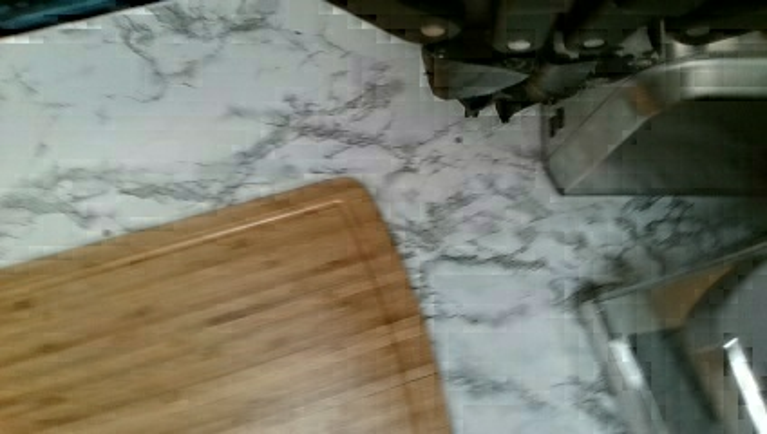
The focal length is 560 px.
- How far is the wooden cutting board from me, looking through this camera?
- about 0.416 meters
